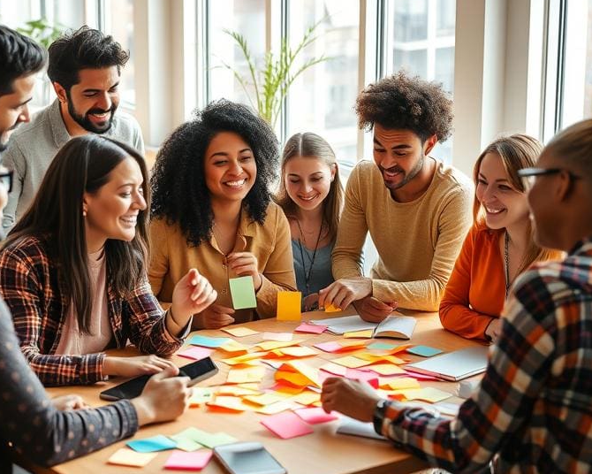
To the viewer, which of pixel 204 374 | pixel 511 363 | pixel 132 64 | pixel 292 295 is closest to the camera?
pixel 511 363

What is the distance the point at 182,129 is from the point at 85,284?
0.88m

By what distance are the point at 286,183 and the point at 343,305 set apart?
2.02ft

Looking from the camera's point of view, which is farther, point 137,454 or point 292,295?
point 292,295

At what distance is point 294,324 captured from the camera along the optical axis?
3091 mm

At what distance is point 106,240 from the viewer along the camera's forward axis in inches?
110

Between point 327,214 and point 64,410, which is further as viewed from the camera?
point 327,214

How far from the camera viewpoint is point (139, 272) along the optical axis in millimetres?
2850

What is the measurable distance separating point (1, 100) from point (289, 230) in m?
1.01

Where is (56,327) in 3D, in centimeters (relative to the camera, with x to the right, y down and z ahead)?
(-59, 22, 268)

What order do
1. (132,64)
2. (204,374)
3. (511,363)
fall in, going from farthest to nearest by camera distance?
(132,64), (204,374), (511,363)

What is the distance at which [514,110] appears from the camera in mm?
4036

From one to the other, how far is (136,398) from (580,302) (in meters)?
0.98

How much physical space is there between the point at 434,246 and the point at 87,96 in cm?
127

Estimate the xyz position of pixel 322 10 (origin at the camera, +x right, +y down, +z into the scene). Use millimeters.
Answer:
(126, -1059, 5110)

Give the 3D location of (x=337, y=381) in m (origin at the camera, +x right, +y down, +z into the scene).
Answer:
(0.09, 0.30, 2.31)

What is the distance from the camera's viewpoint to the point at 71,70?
370 centimetres

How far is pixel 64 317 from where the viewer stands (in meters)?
2.69

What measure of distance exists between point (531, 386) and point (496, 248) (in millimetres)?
1147

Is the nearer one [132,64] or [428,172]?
[428,172]

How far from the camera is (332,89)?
5.18 m

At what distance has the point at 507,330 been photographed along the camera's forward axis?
1.93m

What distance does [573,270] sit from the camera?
6.37 ft
